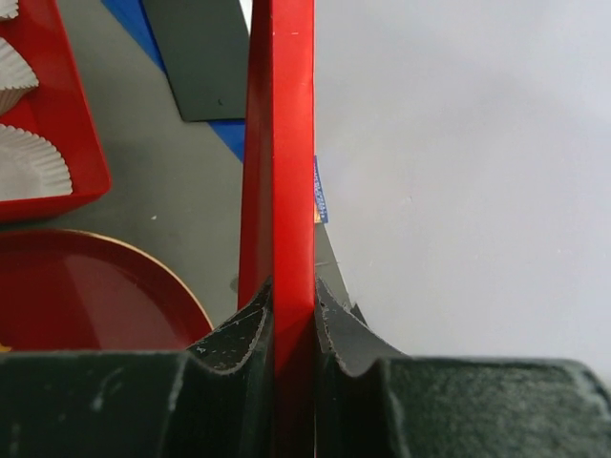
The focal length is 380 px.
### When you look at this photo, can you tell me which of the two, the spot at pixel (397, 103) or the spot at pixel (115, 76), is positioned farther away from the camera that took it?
The spot at pixel (397, 103)

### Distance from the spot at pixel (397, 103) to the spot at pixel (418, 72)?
Around 2.2 in

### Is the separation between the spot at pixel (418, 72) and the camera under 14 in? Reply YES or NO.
NO

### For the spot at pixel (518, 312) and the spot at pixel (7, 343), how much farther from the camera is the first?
Around 16.7 in

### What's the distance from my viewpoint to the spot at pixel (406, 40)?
Around 23.3 in

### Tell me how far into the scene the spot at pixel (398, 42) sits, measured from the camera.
Around 23.5 in

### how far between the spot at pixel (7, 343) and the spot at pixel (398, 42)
Around 24.5 in

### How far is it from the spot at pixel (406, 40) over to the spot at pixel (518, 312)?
Around 19.8 in

